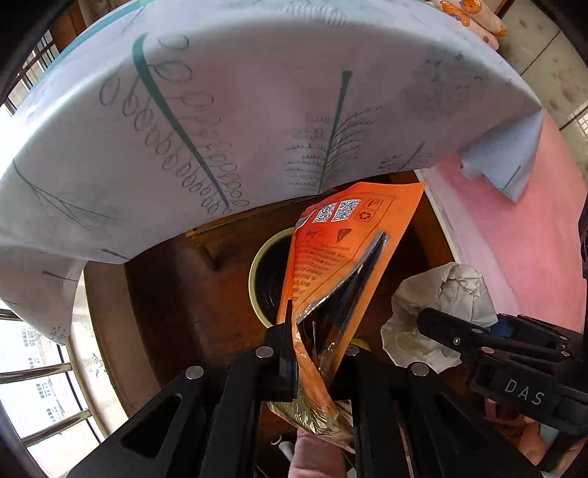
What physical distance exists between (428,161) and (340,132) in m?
0.154

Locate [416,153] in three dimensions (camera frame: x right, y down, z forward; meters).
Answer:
(0.109, -0.097, 0.186)

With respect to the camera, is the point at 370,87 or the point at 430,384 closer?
the point at 430,384

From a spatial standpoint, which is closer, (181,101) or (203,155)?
(181,101)

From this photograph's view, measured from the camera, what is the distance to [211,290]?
663 millimetres

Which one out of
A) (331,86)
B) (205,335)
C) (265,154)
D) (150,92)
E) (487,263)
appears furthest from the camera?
(205,335)

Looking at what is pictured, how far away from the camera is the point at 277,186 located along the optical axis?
0.580 feet

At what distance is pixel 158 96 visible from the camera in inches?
2.21

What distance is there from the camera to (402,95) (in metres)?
0.099

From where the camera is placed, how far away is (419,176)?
1.682 feet

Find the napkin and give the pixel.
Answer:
(427, 289)

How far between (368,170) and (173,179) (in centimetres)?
16.7

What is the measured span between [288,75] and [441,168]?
1.530 ft

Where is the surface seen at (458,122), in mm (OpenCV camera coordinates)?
(134, -113, 137)

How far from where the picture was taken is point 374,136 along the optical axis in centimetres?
14.1

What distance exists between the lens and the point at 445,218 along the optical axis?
470 millimetres

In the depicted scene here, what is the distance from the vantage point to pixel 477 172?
260mm

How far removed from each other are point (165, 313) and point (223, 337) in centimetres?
21.5
